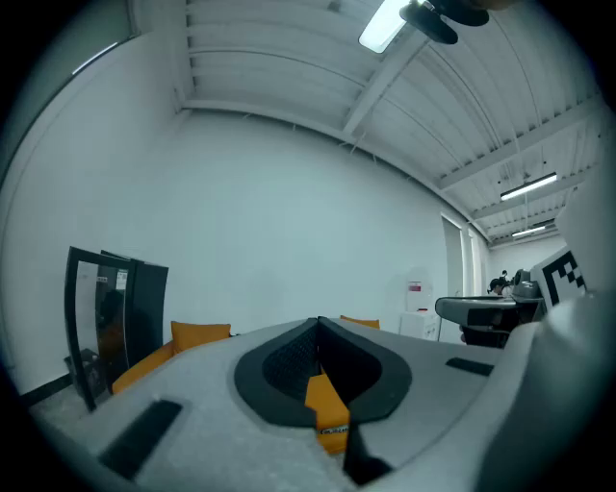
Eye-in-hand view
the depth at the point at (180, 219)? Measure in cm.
Estimated at 88.4 cm.

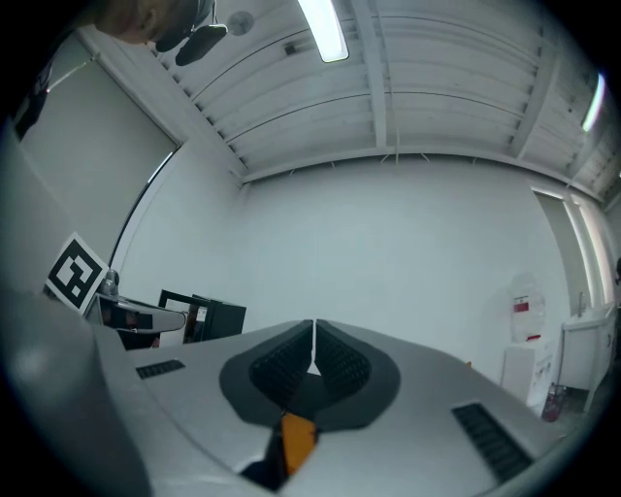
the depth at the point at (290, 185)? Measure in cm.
Estimated at 168.2 cm.

